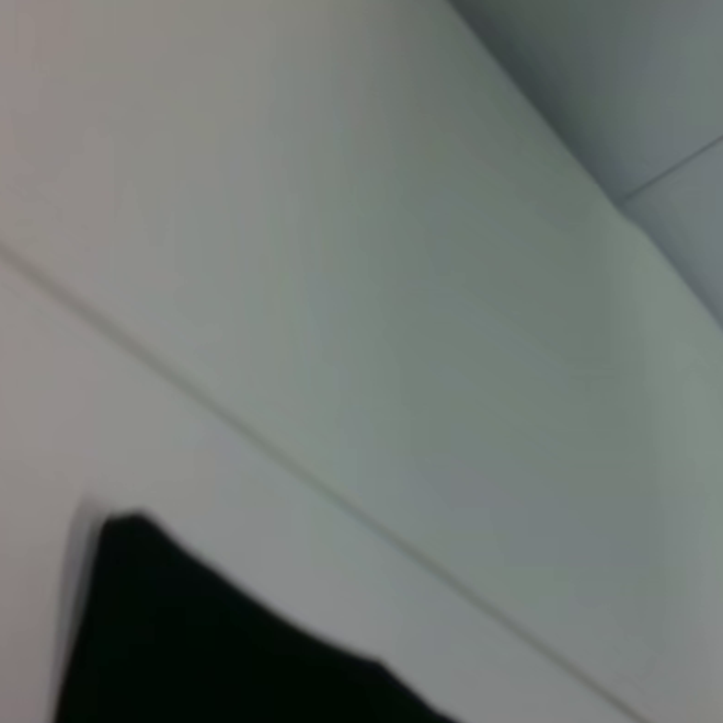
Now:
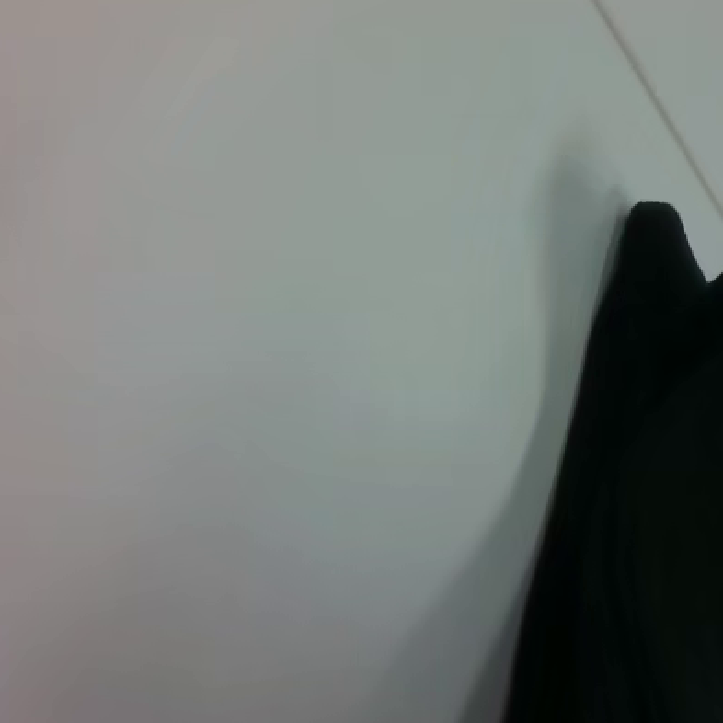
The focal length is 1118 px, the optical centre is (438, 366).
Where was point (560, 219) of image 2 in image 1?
[8, 541]
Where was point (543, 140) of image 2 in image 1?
out of view
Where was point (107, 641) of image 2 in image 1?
out of view
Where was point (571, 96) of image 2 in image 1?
[12, 394]
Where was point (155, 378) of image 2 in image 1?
out of view
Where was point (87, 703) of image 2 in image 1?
out of view
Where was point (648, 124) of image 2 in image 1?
[126, 370]
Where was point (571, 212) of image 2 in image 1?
[23, 524]
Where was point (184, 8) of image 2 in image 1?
out of view
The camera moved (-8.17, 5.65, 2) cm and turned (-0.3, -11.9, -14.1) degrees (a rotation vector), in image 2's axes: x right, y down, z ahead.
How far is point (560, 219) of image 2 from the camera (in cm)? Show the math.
Match in image 1: (8, 541)
Lens distortion: small
With the camera's turn undone = (8, 541) rotated by (0.3, 11.9, 14.1) degrees = (230, 449)
Disparity in x = 230 − 560 = -330 px
Pixels from centre = 230 − 438 = -208 px
Depth = (focal length × move right − pixels from centre × move ahead) ÷ disparity = (1118 × (-8.17) − (-208) × 2) ÷ (-330) = (-9134.06 − (-416)) ÷ (-330) = -8718.06 ÷ (-330) = 26.4 cm
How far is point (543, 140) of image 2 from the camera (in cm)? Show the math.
Match in image 1: out of view, so can't triangulate
Estimated depth ≈ 27.3 cm
